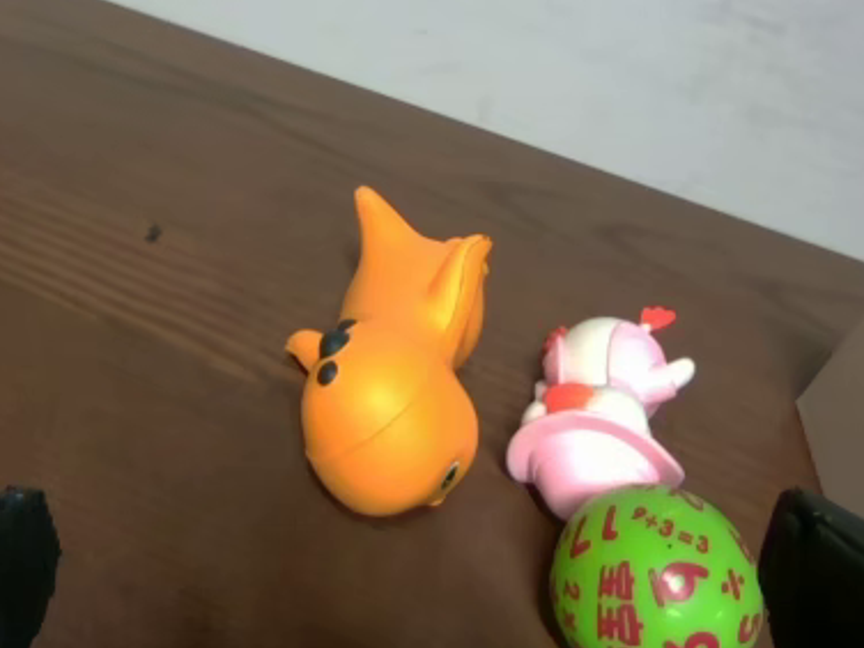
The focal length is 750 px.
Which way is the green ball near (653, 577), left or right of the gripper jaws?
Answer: right
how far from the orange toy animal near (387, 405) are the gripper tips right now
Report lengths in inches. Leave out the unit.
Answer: 6.2
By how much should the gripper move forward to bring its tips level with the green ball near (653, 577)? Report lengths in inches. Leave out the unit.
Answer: 3.4
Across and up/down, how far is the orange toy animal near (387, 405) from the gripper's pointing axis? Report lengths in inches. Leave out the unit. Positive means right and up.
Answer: (-0.1, -3.2)
